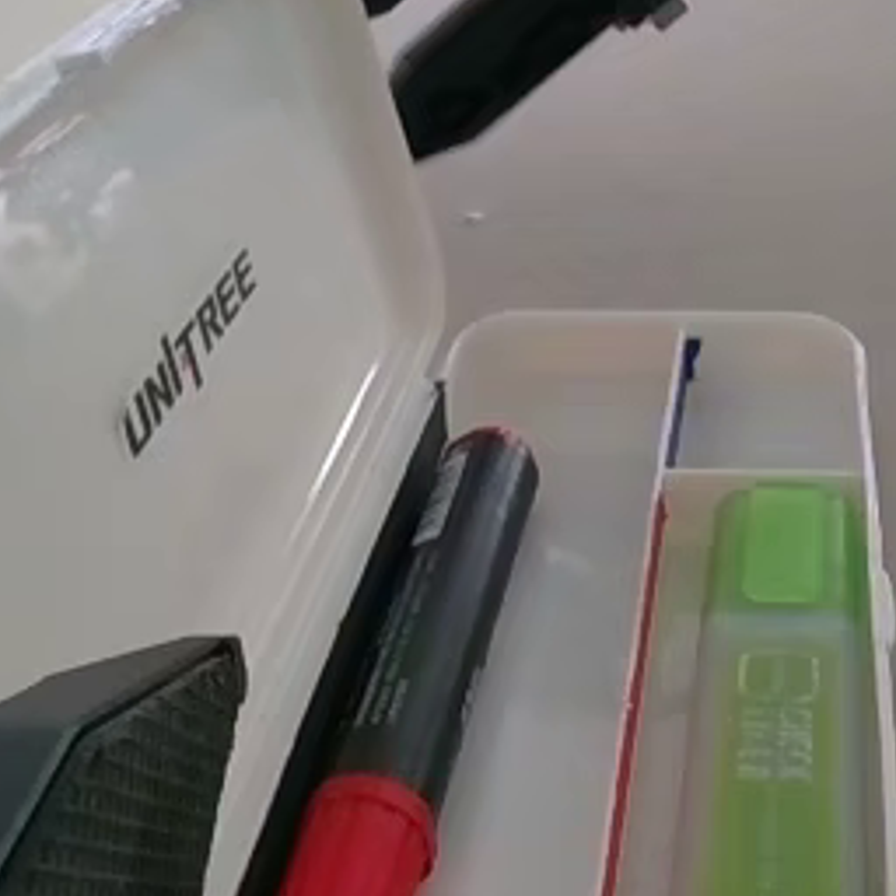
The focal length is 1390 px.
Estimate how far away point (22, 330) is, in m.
0.147
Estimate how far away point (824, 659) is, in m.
0.206
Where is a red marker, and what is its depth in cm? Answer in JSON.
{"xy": [362, 855], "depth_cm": 17.5}
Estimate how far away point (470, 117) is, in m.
0.292
